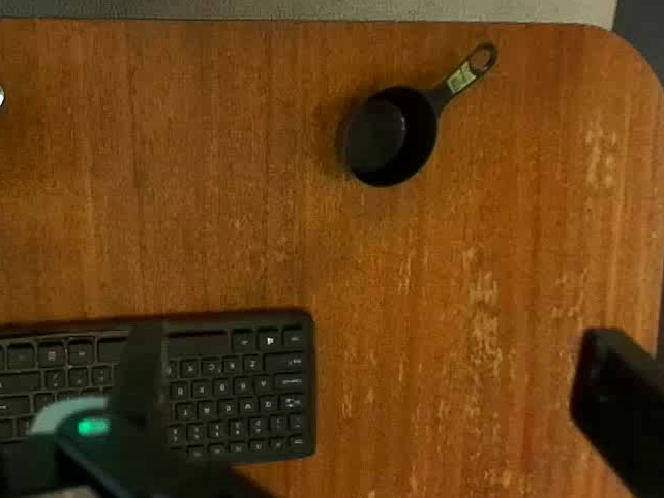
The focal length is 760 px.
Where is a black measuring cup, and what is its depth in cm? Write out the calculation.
Pixel: (391, 127)
Edge pixels: (353, 174), (484, 42)
Size in pixels = √((484 - 353)² + (174 - 42)²) = 186 px
Actual size ≈ 16.9 cm
Distance from the camera = focal length · actual size / size in pixels = 760 · 16.9 / 186 = 69.1 cm
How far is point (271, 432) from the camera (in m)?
0.685
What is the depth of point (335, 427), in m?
0.727
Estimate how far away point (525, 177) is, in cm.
73.0
